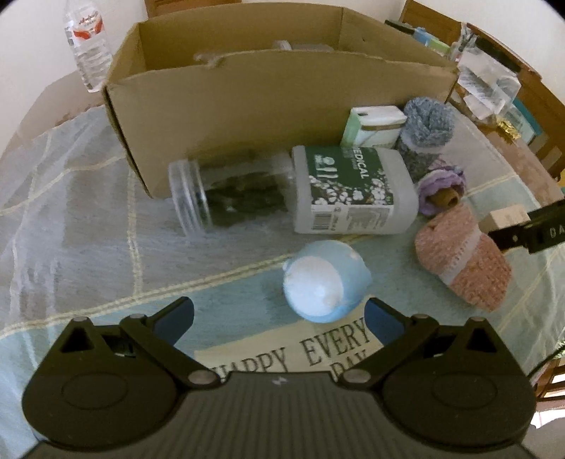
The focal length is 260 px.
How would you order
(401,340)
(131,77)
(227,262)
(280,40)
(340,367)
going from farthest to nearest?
(280,40)
(227,262)
(340,367)
(131,77)
(401,340)

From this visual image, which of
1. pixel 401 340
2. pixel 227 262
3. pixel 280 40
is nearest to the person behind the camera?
pixel 401 340

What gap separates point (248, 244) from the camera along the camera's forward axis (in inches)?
7.04

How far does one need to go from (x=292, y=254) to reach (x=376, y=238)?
2.57 inches

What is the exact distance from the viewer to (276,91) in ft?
0.467

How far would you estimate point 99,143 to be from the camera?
225mm

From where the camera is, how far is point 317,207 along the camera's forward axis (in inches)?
6.10

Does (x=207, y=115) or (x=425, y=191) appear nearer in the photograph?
(x=207, y=115)

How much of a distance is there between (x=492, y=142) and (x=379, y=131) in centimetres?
30.3

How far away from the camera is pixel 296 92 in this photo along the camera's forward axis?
0.148 meters

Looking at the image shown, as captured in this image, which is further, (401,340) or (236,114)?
(236,114)

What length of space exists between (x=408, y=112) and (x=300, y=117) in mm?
90

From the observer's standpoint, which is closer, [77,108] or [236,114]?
[236,114]

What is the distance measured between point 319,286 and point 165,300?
9.8 cm

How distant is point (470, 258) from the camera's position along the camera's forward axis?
14.6cm

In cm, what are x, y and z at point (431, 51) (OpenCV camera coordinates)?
(15.5, -19.1, 18.4)

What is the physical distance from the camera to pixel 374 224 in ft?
0.544

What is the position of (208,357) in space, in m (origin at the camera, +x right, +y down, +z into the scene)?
(-0.042, 0.070, 0.140)

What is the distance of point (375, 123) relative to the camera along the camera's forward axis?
16.8cm

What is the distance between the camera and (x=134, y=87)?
0.356 feet

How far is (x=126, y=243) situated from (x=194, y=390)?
15.3 centimetres

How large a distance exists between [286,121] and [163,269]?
5.12 inches

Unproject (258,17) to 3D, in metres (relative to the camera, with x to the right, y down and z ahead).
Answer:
(-0.027, -0.280, 0.247)
